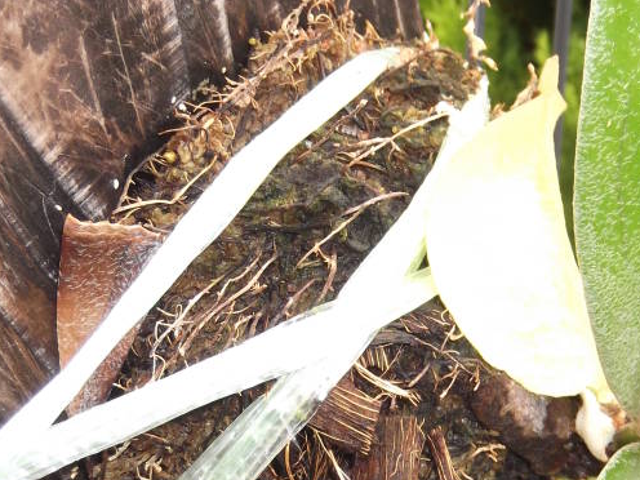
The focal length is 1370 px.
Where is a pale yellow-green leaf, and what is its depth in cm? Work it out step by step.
Position in the image: (515, 250)
Endpoints: (493, 121), (537, 394)
Apparent size = sqrt((537 - 493)^2 + (394 - 121)^2) = 277 px
Real size ≈ 5.2 cm
Distance from the camera = focal length * real size / apparent size = 1370 * 5.2 / 277 = 25.7 cm
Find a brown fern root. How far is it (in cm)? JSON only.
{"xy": [364, 447], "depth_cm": 27.1}
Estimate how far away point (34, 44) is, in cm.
25.9
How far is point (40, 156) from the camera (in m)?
0.263
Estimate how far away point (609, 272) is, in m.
0.286
